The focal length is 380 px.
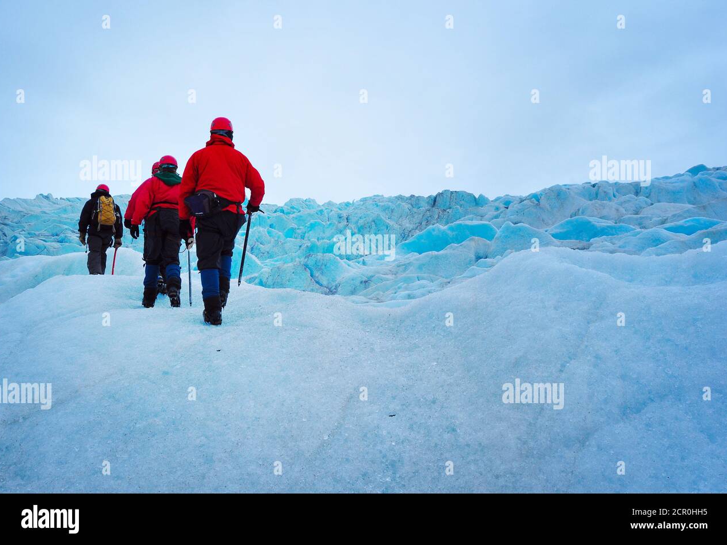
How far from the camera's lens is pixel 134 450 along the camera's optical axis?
2.12 meters

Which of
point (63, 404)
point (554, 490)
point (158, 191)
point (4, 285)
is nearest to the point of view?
point (554, 490)

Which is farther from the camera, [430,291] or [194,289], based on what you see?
[430,291]

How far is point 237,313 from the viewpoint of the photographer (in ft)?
14.0

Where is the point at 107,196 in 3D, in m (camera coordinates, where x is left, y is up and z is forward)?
(5.09, 1.51, 7.59)

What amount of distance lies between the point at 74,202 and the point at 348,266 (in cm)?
3410

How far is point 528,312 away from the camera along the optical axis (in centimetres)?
317

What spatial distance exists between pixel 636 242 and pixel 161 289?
11.2 m

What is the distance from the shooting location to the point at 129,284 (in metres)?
5.44

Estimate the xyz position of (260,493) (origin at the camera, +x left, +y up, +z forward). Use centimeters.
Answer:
(53, -113, 195)

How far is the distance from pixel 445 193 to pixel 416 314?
23751mm

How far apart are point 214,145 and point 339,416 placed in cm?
304

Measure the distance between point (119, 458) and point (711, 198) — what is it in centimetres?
2661

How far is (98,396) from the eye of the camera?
97.4 inches

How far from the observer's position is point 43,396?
2486 millimetres

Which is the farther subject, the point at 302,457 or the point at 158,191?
the point at 158,191

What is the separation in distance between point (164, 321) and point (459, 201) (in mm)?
24348

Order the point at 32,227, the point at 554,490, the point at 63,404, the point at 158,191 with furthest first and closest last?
the point at 32,227 → the point at 158,191 → the point at 63,404 → the point at 554,490

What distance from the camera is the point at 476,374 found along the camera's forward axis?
283 cm

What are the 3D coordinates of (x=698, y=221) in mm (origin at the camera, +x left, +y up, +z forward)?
(-10736, 1655, 12208)

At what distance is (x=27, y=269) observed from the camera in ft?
28.3

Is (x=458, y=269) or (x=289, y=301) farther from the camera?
(x=458, y=269)
